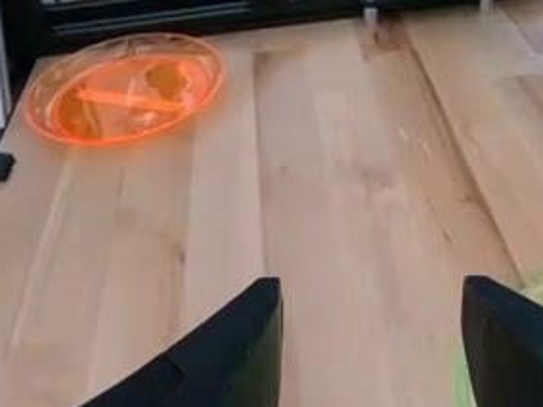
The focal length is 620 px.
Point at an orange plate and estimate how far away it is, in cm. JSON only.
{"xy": [132, 85], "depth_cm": 49.8}
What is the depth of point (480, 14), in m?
0.546
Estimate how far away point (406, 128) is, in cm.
43.4
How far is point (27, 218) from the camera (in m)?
0.396
